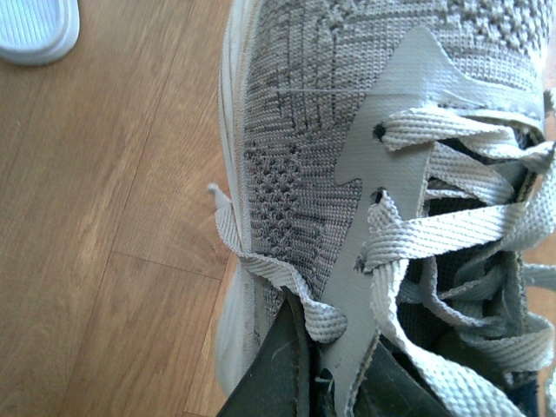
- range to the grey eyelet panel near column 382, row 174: 3.0 in
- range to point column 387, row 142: 2.9 in
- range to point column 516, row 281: 3.2 in
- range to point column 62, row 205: 12.4 in
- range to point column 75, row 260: 12.4 in
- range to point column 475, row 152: 3.0 in
